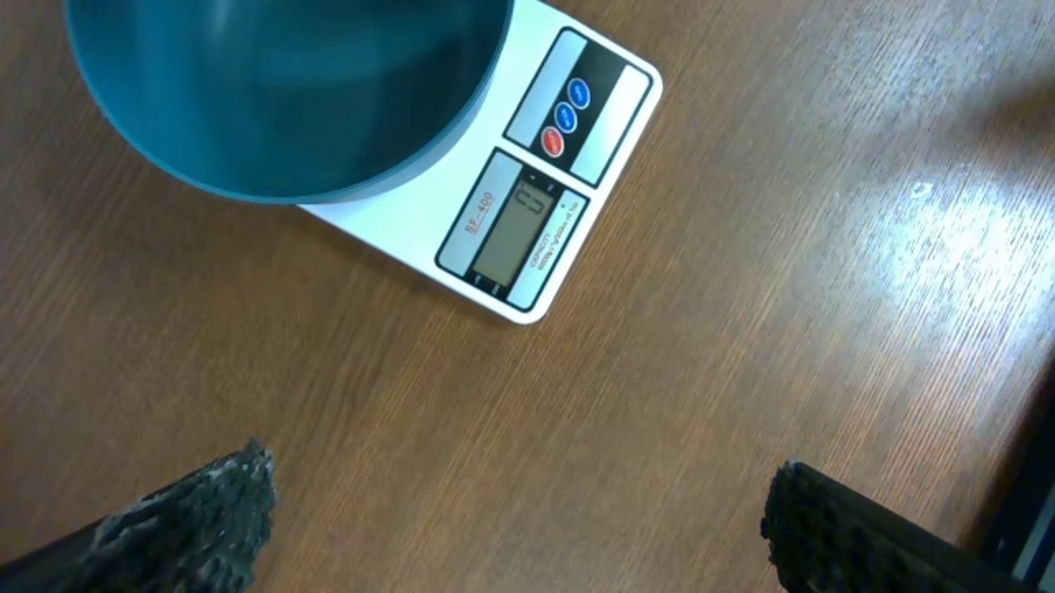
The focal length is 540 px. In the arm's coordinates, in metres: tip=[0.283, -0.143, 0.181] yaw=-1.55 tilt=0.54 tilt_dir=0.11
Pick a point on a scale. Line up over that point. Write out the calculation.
Scale: pixel (485, 213)
Going straight down, the gripper lands at: (544, 390)
Offset right in the image ≈ -0.030 m
Offset up in the image ≈ 0.091 m
Image right, in the arm's axes = (cos(yaw), sin(yaw)) = (cos(-1.55), sin(-1.55)) = (0.021, -1.000)
Image up, in the arm's axes = (-sin(yaw), cos(yaw)) = (1.000, 0.021)
Move = offset right * image right + offset up * image up = -0.030 * (0.021, -1.000) + 0.091 * (1.000, 0.021) = (0.090, 0.032) m
New position = tip + move = (0.283, -0.143) + (0.090, 0.032) = (0.373, -0.111) m
Length of the move = sqrt(0.090^2 + 0.032^2) = 0.096 m
Lined up before moving (within 0.02 m)? 0.096 >= 0.02, so no
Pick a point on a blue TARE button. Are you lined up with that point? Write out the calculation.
Blue TARE button: pixel (577, 88)
Going straight down, the gripper lands at: (544, 390)
Offset right in the image ≈ 0.016 m
Offset up in the image ≈ 0.158 m
Image right, in the arm's axes = (cos(yaw), sin(yaw)) = (cos(-1.55), sin(-1.55)) = (0.021, -1.000)
Image up, in the arm's axes = (-sin(yaw), cos(yaw)) = (1.000, 0.021)
Move = offset right * image right + offset up * image up = 0.016 * (0.021, -1.000) + 0.158 * (1.000, 0.021) = (0.158, -0.013) m
New position = tip + move = (0.283, -0.143) + (0.158, -0.013) = (0.441, -0.156) m
Length of the move = sqrt(0.158^2 + (-0.013)^2) = 0.159 m
Lined up (within 0.02 m)? 0.159 >= 0.02, so no
